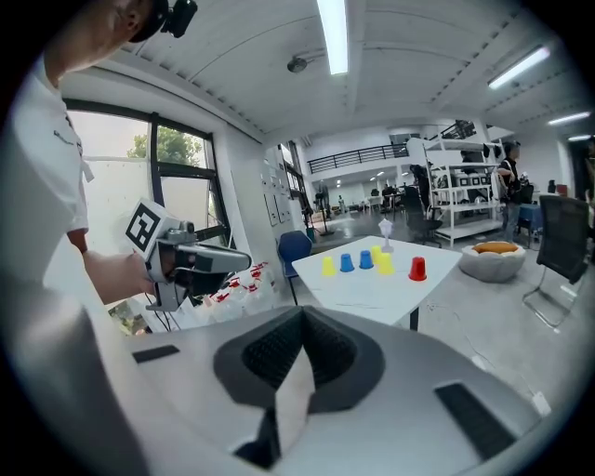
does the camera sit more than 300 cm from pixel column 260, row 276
No
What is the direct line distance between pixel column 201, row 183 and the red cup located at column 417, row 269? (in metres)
2.424 m
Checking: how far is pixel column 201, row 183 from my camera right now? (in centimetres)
168.4 cm
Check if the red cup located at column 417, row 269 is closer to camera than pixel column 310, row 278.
Yes
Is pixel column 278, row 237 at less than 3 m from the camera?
Yes
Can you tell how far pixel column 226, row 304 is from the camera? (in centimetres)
112.5 cm
